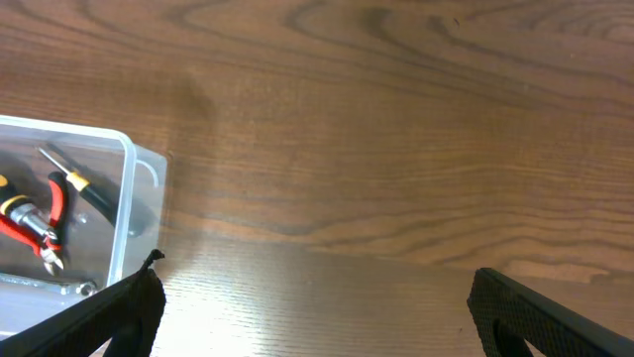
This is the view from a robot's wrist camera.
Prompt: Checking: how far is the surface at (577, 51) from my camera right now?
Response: about 37.4 centimeters

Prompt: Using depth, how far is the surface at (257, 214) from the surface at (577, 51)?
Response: about 41.8 centimeters

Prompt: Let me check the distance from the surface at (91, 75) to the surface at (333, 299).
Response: about 37.5 centimeters

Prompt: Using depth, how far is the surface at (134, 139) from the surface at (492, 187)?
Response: about 41.1 centimeters

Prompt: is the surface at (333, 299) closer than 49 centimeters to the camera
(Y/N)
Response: Y

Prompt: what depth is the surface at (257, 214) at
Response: about 36.0 centimeters

